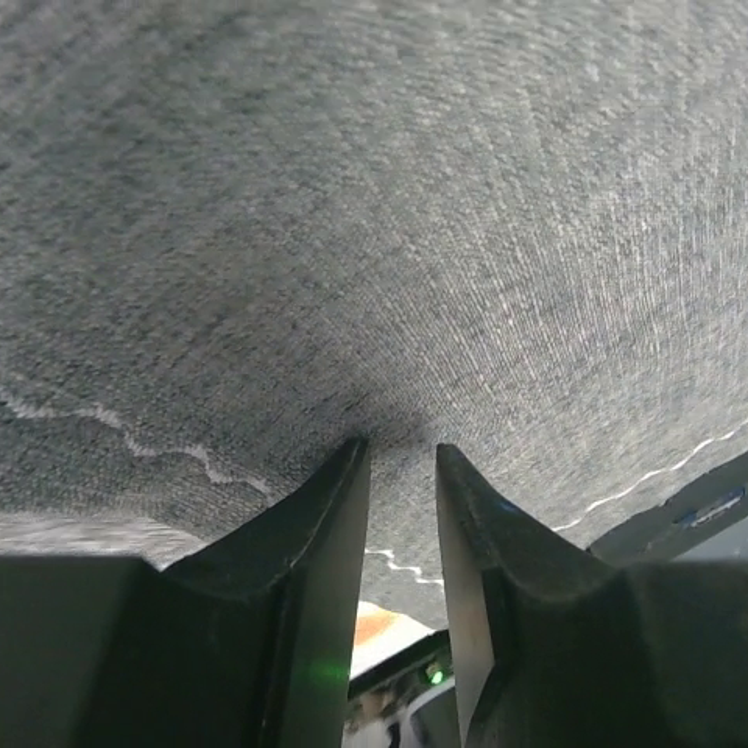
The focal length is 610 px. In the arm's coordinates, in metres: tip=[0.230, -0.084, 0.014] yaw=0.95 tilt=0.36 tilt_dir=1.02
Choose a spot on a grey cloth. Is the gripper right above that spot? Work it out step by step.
Grey cloth: at (463, 234)
Where the gripper would land: (394, 445)
Offset right in the picture ≈ 0.013 m
Offset up in the picture ≈ 0.059 m
Picture right, in the arm's axes = (cos(yaw), sin(yaw)) = (cos(0.95), sin(0.95)) = (0.582, 0.813)
Picture up, in the arm's axes = (-sin(yaw), cos(yaw)) = (-0.813, 0.582)
Move = offset right * picture right + offset up * picture up = 0.013 * (0.582, 0.813) + 0.059 * (-0.813, 0.582) = (-0.040, 0.045) m
Goal = tip + move = (0.230, -0.084) + (-0.040, 0.045) = (0.190, -0.039) m
Distance to move = sqrt((-0.040)^2 + 0.045^2) = 0.060 m
Lined up (within 0.02 m)? 0.060 >= 0.02, so no
